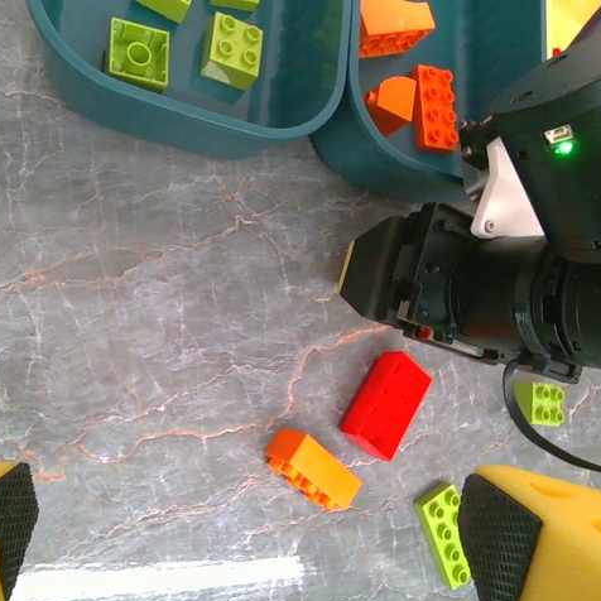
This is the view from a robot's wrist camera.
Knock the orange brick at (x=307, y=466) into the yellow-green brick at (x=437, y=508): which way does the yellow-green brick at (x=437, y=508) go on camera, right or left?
right
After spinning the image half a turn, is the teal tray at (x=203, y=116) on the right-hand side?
yes
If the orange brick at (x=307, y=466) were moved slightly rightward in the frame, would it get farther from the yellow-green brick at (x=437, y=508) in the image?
no
